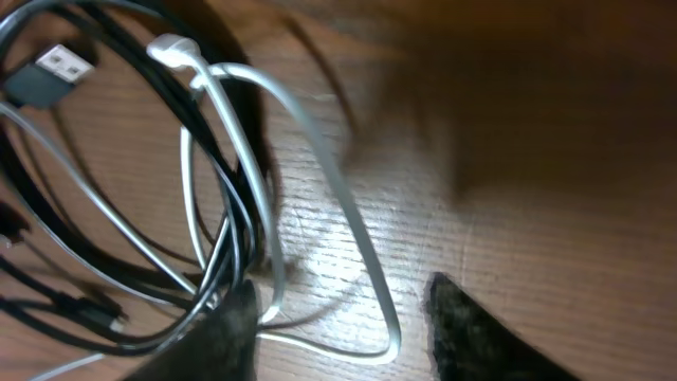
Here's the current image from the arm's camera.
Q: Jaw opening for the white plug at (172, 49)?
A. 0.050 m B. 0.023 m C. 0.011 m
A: C. 0.011 m
